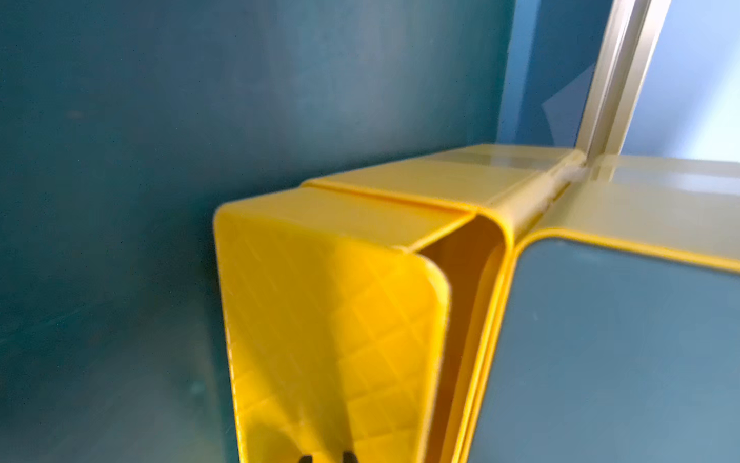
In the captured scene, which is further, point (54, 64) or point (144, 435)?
point (144, 435)

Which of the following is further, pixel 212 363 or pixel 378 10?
pixel 378 10

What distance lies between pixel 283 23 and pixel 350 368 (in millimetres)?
95

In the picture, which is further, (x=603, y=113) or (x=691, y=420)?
(x=603, y=113)

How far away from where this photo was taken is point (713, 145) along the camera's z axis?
0.993 ft

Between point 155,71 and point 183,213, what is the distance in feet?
0.11

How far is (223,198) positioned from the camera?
3.91 inches

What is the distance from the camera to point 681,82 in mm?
295

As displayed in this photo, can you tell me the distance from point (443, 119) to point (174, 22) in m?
0.17

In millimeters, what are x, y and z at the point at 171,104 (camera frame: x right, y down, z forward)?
(-49, -29, 81)

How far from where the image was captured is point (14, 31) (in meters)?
0.06

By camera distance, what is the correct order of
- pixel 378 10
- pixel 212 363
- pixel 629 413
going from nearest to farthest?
pixel 629 413, pixel 212 363, pixel 378 10

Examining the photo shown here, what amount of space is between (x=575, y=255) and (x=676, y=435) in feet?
0.14

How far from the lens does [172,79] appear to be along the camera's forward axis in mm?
81

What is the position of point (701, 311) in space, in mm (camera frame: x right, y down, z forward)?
(63, 15, 73)

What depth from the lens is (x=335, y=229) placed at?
0.07 meters

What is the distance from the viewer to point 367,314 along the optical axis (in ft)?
0.23

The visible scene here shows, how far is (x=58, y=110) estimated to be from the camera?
0.205 feet

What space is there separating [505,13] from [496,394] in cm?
26.7

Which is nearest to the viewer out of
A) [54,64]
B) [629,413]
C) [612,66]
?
[54,64]

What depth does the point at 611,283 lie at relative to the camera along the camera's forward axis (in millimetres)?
78

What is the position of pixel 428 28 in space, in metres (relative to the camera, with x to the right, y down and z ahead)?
(0.028, -0.094, 0.184)

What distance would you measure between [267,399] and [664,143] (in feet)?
1.17
